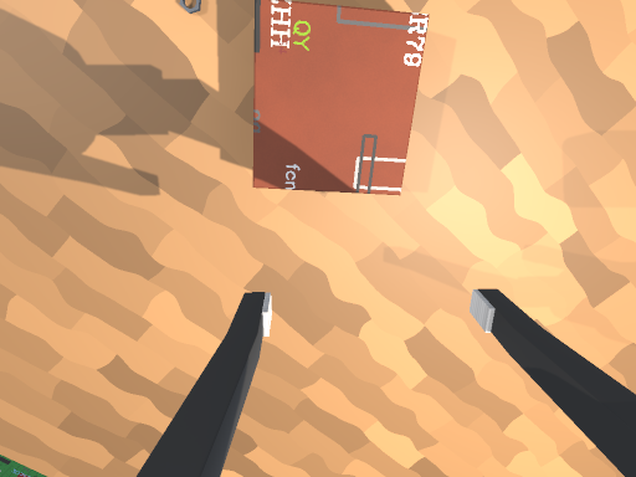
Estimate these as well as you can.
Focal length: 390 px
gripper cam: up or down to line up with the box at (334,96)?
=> Up
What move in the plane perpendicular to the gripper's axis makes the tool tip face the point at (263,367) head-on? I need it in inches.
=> Left: 2.4 inches, then down: 4.8 inches
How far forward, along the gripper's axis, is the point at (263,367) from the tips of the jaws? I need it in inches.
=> 4.4 inches
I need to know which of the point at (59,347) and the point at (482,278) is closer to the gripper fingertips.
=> The point at (482,278)
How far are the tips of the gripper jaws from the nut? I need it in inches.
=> 6.9 inches
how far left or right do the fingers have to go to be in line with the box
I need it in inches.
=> Left: 0.4 inches
